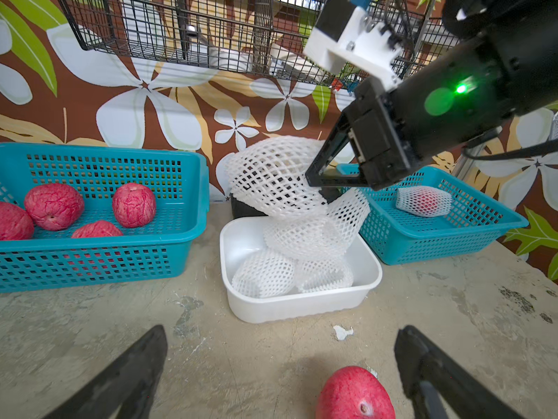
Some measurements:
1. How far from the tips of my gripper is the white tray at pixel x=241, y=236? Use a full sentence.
The distance from the fingertips to the white tray at pixel x=241, y=236 is 32.6 cm.
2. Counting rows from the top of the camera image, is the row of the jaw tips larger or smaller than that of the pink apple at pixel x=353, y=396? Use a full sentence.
The row number is smaller for the jaw tips.
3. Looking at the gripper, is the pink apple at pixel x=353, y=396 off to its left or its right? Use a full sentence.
From the hand's current position, the pink apple at pixel x=353, y=396 is to the right.
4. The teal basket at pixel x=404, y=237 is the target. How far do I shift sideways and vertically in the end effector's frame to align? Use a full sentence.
The sideways and vertical offset from the gripper's axis to the teal basket at pixel x=404, y=237 is 21.1 cm to the right and 14.1 cm down.
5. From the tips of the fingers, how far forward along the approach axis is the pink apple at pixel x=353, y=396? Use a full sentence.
In the gripper's forward direction, the gap from the tips to the pink apple at pixel x=353, y=396 measures 5.9 cm.
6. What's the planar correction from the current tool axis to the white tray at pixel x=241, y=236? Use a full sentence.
The alignment correction needed for the white tray at pixel x=241, y=236 in the gripper's own frame is 7.3 cm to the left and 14.2 cm down.
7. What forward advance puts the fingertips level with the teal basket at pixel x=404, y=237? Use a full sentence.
In the gripper's forward direction, the gap from the tips to the teal basket at pixel x=404, y=237 measures 27.9 cm.
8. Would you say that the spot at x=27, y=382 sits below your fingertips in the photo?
Yes.
